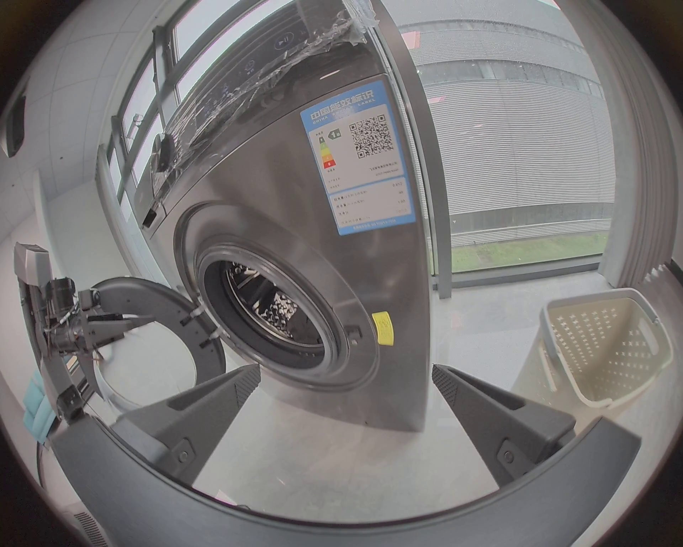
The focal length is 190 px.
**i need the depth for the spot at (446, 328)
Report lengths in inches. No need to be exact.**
28 in

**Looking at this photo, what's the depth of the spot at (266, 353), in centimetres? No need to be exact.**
42 cm

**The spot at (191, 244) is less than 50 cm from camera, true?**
yes

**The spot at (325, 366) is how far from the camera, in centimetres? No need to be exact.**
32 cm

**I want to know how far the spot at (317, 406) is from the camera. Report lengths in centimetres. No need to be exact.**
49 cm

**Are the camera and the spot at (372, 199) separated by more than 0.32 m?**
no

